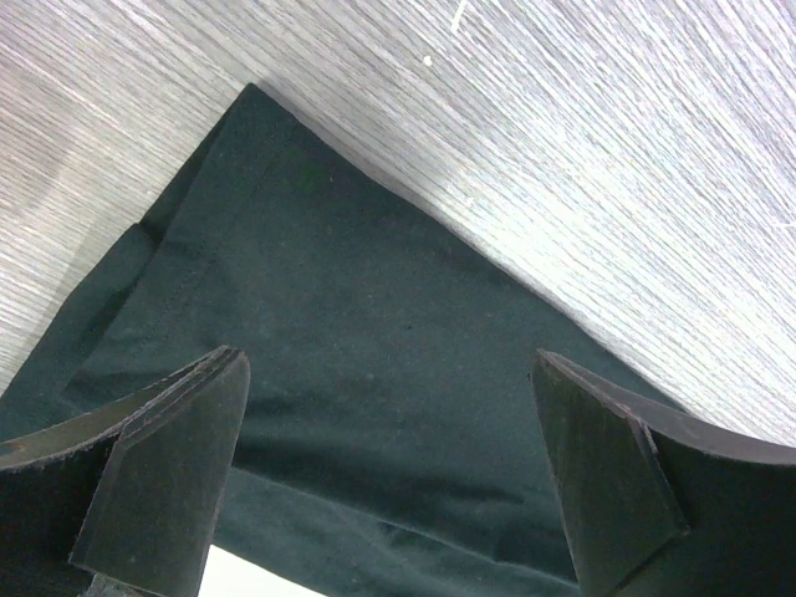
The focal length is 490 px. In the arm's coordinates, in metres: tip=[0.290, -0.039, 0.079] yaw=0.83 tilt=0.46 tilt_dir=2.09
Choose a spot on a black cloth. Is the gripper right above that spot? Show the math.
Black cloth: at (391, 475)
Where the gripper would land: (366, 279)
Offset right in the image ≈ 0.010 m
Offset up in the image ≈ -0.112 m
Image right, in the arm's axes = (cos(yaw), sin(yaw)) = (cos(0.83), sin(0.83)) = (0.675, 0.738)
Image up, in the arm's axes = (-sin(yaw), cos(yaw)) = (-0.738, 0.675)
Move = offset right · image right + offset up · image up = 0.010 · (0.675, 0.738) + (-0.112) · (-0.738, 0.675) = (0.089, -0.068) m
New position = tip + move = (0.290, -0.039) + (0.089, -0.068) = (0.379, -0.107) m
Distance to move = √(0.089² + (-0.068)²) = 0.112 m
Lined up (within 0.02 m)? 0.112 ≥ 0.02, so no
